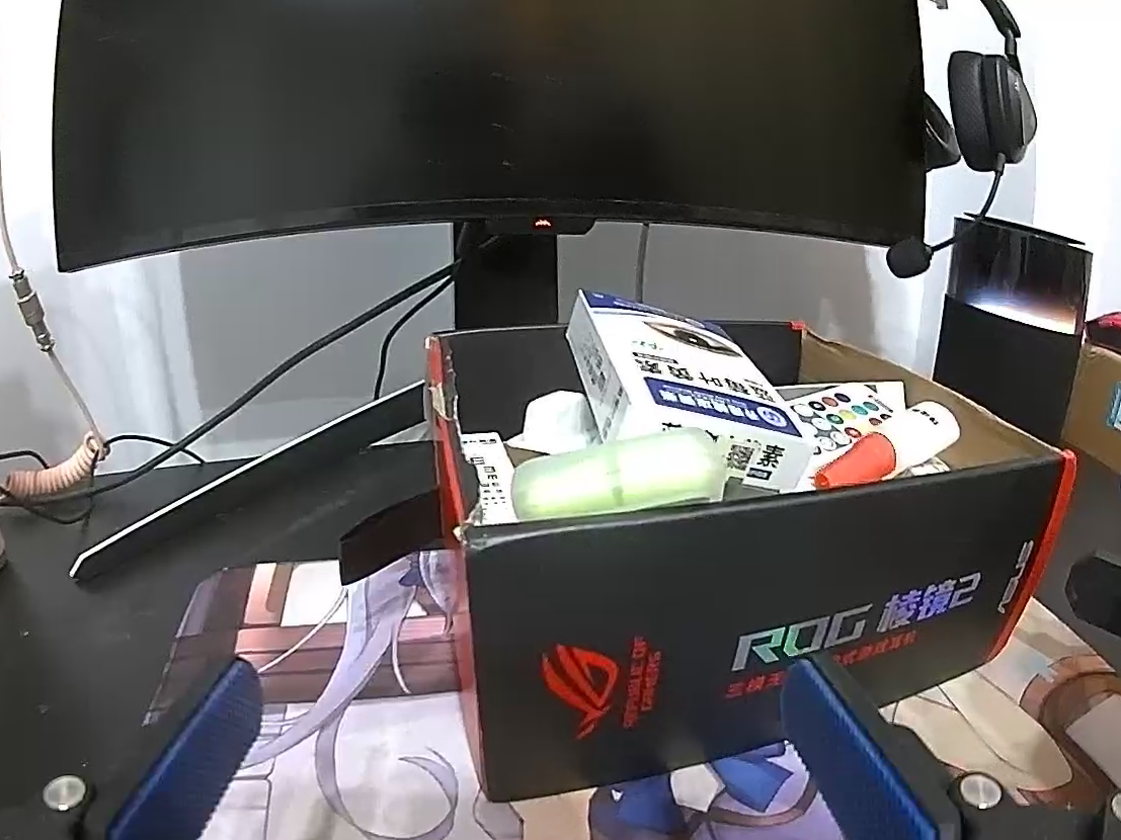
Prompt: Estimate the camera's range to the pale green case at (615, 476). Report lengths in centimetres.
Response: 14.8 cm

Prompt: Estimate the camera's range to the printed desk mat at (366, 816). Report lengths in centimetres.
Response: 17.9 cm

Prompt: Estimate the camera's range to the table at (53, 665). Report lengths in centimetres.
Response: 23.3 cm

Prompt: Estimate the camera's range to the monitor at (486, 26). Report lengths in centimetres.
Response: 28.9 cm

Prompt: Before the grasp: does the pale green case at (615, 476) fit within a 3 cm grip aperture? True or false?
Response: True

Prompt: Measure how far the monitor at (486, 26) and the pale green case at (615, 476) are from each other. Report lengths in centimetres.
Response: 29.8 cm

